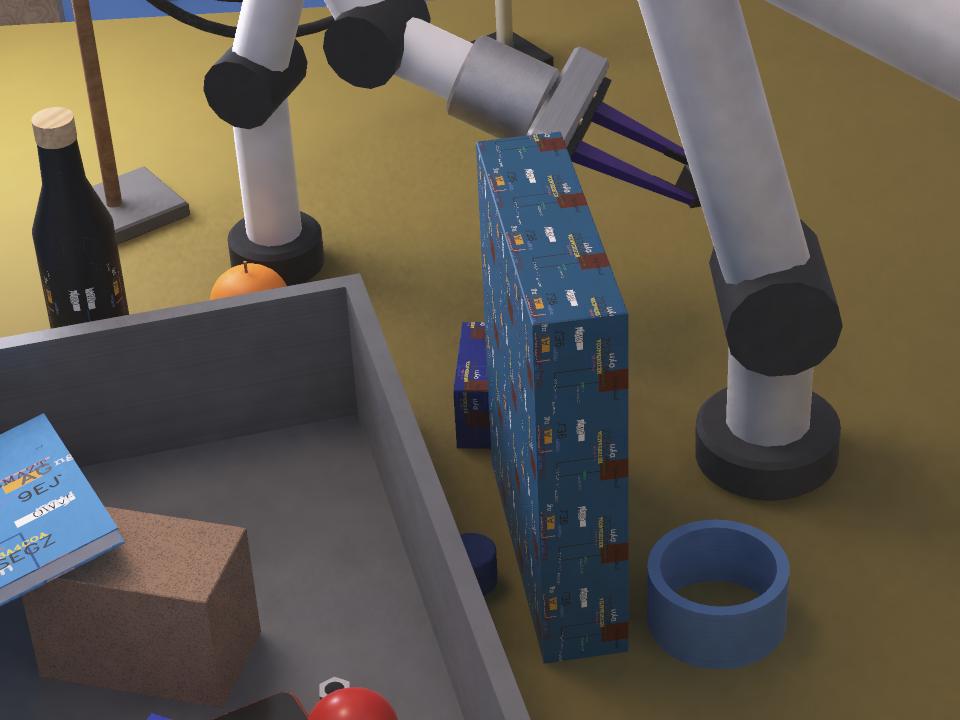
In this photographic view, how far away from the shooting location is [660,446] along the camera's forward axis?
1.593m

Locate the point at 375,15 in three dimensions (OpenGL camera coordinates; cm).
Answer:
(-7.5, 24.9, -157.0)

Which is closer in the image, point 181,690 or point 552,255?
point 552,255

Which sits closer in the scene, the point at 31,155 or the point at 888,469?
the point at 888,469

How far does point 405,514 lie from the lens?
147.3cm

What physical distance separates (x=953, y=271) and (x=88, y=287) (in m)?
0.688

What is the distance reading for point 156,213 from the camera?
6.057 ft

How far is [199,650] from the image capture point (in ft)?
4.484

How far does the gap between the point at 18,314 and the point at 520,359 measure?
0.587 metres

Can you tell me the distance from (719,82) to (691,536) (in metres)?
0.305

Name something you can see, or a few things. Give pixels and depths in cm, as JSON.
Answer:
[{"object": "bottle", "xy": [73, 231], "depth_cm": 158.1}, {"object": "box", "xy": [152, 612], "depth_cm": 135.7}]

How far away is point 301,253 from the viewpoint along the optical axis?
1.758m

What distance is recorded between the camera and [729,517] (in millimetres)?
1527

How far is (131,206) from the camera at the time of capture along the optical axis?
1.856 m

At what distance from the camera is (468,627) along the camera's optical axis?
1289mm

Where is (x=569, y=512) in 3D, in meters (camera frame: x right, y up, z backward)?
(0.055, -0.094, -1.344)

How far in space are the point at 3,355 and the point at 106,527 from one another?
227 mm

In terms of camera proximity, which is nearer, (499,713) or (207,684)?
(499,713)
